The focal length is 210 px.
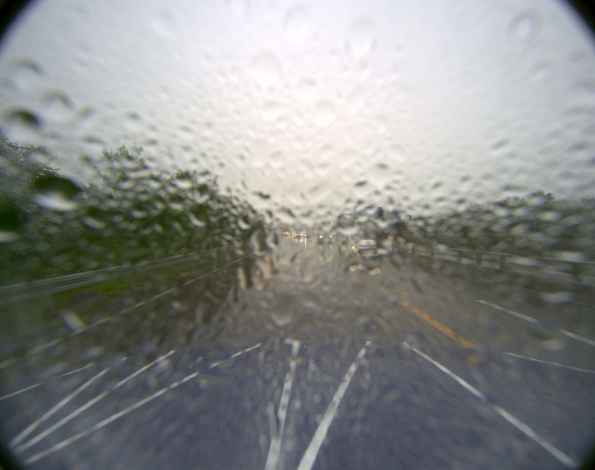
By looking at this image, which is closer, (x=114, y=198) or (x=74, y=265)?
(x=74, y=265)

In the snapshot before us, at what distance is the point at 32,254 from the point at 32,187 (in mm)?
3165

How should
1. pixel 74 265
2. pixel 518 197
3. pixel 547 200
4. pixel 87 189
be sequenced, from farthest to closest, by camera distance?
1. pixel 518 197
2. pixel 547 200
3. pixel 87 189
4. pixel 74 265

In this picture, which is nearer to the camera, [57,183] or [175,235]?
[57,183]

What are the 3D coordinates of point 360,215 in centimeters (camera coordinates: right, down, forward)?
(1992, -707, 6756)

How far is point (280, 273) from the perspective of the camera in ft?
28.7

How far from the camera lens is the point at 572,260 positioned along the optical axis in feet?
32.6

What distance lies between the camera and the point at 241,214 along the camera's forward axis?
31196 millimetres

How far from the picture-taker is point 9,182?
7483 mm

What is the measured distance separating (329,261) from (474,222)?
162 ft

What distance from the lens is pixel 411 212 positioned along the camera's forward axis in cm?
6895

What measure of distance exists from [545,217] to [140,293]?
4981 cm

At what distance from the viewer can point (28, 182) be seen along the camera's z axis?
7.89m

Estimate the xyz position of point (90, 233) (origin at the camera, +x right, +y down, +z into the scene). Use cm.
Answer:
(-932, -15, 935)

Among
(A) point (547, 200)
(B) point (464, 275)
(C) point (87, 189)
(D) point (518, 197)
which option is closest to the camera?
(B) point (464, 275)

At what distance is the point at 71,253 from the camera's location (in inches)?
287

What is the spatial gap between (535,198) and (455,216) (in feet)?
51.4

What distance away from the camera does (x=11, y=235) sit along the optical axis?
266 inches

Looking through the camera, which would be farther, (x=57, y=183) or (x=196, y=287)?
(x=57, y=183)

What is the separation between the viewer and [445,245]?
62.2ft

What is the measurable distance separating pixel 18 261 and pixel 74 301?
13.2ft

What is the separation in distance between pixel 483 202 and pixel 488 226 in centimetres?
789

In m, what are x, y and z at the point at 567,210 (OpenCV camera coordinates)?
(37.97, -3.75, 29.53)
